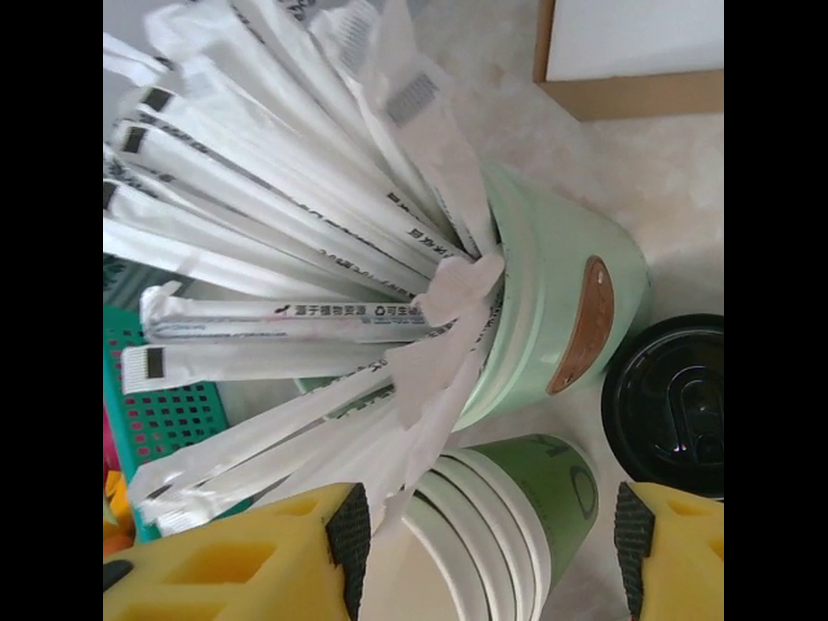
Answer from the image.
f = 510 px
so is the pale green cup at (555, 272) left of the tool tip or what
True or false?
false
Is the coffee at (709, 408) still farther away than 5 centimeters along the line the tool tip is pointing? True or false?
true
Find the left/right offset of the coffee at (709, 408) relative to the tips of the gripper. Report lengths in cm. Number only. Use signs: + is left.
-10.4
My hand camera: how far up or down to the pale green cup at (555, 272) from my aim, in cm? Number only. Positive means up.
+1.3
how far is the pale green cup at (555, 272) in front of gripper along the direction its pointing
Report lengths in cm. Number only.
8.8
